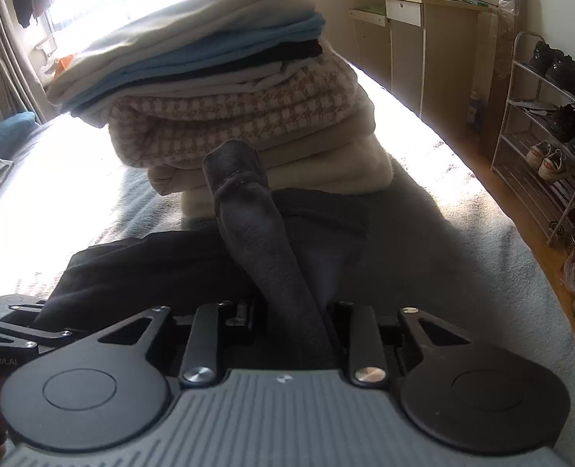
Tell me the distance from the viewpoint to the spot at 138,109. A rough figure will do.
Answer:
It's 8 in away.
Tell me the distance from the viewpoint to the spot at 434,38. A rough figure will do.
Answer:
It's 32 in away.
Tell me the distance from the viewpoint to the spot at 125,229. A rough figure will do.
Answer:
It's 14 in away.
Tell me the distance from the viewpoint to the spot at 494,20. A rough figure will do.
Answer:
It's 26 in away.
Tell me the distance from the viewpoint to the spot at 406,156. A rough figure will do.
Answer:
It's 14 in away.
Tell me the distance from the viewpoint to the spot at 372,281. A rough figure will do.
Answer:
It's 10 in away.
